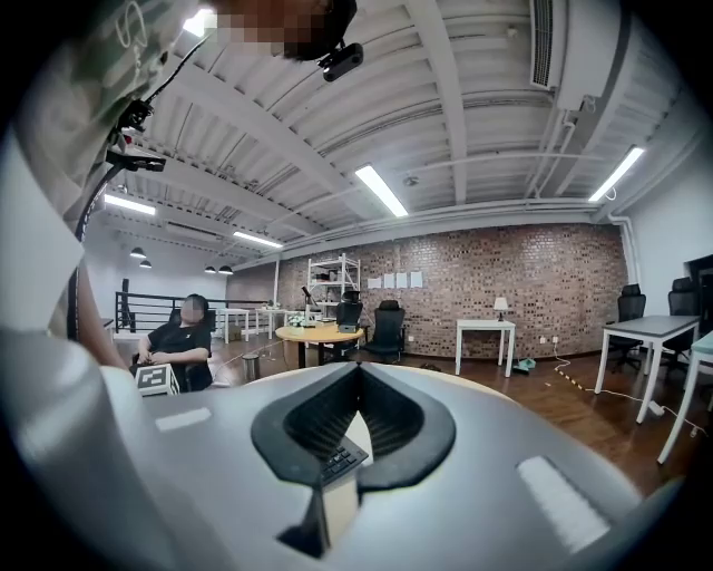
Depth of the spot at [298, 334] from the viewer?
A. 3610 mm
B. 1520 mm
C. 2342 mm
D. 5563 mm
B. 1520 mm
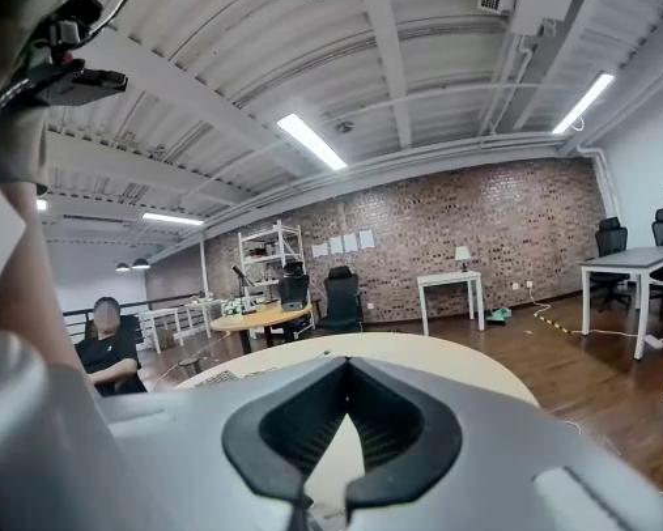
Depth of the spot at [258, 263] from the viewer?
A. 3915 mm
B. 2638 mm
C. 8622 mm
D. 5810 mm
A. 3915 mm
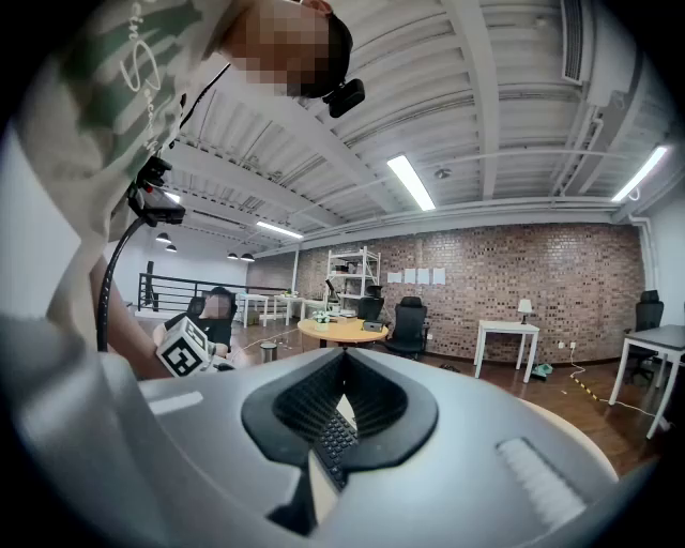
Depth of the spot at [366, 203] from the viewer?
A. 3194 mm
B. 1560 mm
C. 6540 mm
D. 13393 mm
A. 3194 mm
